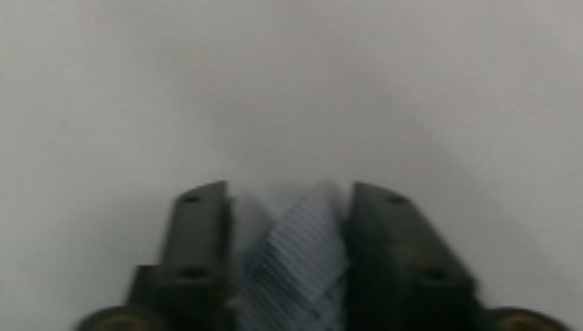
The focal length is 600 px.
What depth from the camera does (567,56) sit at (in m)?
0.142

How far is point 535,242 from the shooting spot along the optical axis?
12.5 centimetres

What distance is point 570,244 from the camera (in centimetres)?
12.7

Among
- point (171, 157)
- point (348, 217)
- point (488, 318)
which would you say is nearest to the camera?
point (488, 318)

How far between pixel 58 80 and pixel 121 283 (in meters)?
0.044

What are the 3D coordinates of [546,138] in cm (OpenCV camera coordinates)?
(5.4, -0.6, 13.4)

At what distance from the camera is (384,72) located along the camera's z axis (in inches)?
5.22

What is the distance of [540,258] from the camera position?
12.4cm

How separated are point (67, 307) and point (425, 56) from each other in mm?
92

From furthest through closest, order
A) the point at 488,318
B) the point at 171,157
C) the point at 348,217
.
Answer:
the point at 171,157 > the point at 348,217 > the point at 488,318

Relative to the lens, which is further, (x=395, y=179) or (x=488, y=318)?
(x=395, y=179)

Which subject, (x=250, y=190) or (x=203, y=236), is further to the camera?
(x=250, y=190)

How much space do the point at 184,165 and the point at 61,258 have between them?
0.098 feet

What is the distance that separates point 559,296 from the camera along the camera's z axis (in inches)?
4.82

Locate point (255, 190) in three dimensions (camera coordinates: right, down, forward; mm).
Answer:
(-7, 5, 119)

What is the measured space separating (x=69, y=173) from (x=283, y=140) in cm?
4.3

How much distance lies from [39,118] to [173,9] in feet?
0.122

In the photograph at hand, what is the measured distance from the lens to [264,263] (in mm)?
90

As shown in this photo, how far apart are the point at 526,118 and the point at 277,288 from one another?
7.5 centimetres

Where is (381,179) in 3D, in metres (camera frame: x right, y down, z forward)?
(0.018, 0.003, 0.125)

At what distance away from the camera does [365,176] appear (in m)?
0.124

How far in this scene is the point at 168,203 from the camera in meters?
0.115

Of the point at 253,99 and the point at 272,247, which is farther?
the point at 253,99
